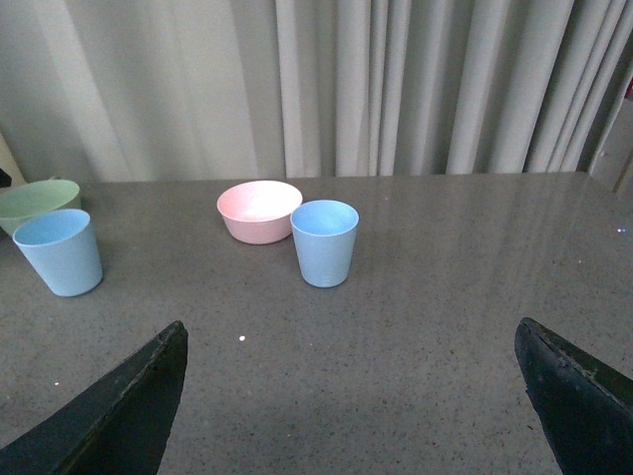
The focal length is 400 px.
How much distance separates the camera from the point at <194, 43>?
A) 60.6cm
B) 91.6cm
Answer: A) 60.6cm
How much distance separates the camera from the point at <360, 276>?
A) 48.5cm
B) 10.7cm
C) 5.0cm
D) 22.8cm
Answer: A) 48.5cm
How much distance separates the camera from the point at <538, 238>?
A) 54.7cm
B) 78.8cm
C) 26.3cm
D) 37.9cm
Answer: A) 54.7cm
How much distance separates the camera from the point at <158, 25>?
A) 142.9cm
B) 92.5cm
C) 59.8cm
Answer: C) 59.8cm
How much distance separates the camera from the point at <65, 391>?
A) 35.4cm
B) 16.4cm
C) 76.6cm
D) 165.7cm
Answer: A) 35.4cm
